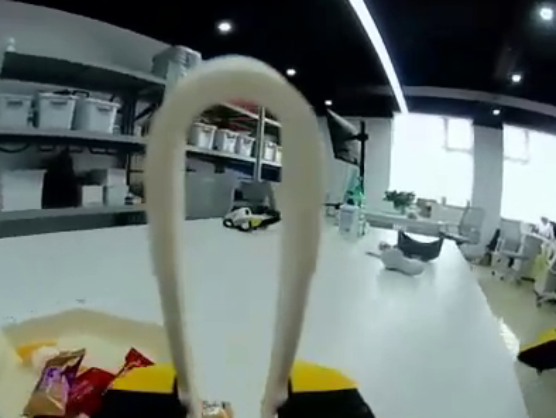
1. Estimate the camera's range to pixel 74,139.
a. 0.91 meters
b. 1.71 meters
b
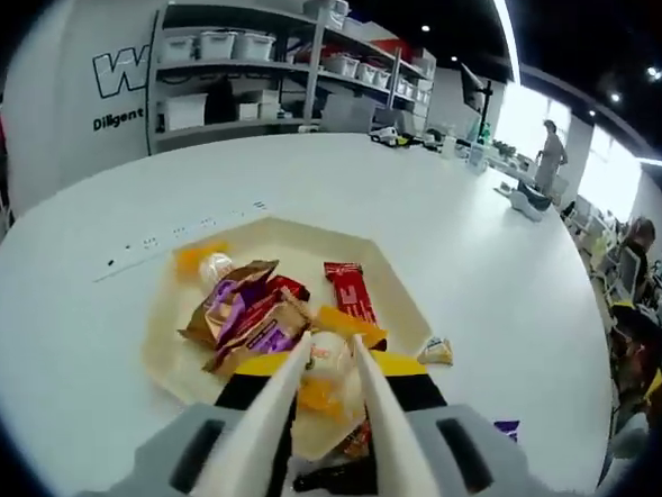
2. Estimate the camera's range to pixel 244,115.
a. 6.12 meters
b. 11.07 meters
c. 3.38 meters
d. 1.87 meters
d
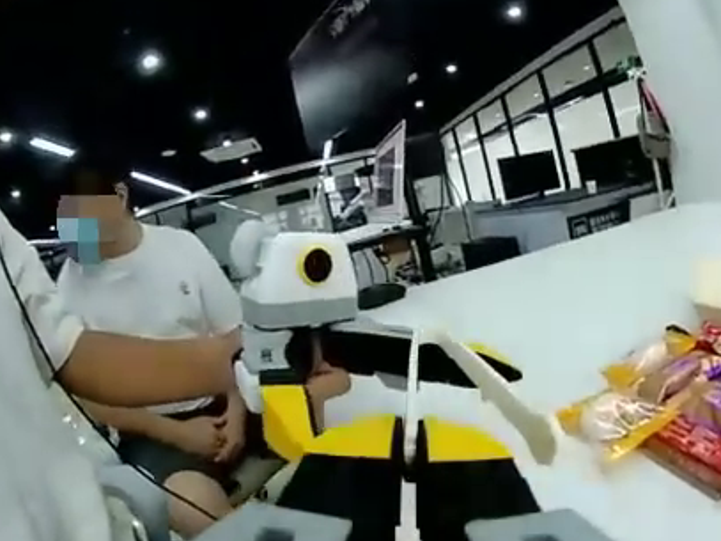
3. Estimate the camera's range to pixel 436,399.
a. 0.16 meters
b. 0.30 meters
b
